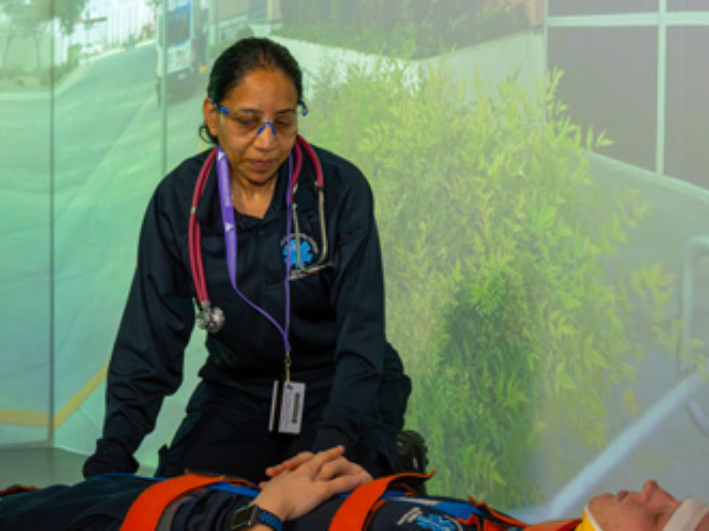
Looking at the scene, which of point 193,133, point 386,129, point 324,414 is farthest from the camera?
point 193,133

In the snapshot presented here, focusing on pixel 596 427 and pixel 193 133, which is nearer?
pixel 596 427

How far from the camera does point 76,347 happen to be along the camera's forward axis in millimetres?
6310

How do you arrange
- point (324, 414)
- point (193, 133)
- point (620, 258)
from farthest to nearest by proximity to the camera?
point (193, 133), point (620, 258), point (324, 414)

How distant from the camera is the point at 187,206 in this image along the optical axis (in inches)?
136

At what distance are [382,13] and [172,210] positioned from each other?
1.53 meters

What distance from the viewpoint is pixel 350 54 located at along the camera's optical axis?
16.0 feet

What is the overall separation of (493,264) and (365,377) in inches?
42.4

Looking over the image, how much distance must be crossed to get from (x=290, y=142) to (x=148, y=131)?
267 cm

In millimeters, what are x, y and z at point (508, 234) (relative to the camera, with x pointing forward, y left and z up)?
(4234, -444, 89)

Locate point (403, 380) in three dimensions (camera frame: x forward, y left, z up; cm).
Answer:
(360, -12, -28)

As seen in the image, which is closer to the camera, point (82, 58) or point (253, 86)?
point (253, 86)

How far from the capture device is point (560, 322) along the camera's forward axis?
13.2 feet

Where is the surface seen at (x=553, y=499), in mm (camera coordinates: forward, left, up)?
(4061, -555, -653)

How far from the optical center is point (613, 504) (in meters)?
2.32

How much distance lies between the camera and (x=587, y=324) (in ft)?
13.0

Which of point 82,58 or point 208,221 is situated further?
point 82,58

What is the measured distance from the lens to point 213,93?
3411mm

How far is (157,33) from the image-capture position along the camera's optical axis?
5.99 meters

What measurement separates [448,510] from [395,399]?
107 cm

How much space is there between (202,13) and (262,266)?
2.50 metres

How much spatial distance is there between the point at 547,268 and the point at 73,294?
2.82 metres

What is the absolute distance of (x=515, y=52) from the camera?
422cm
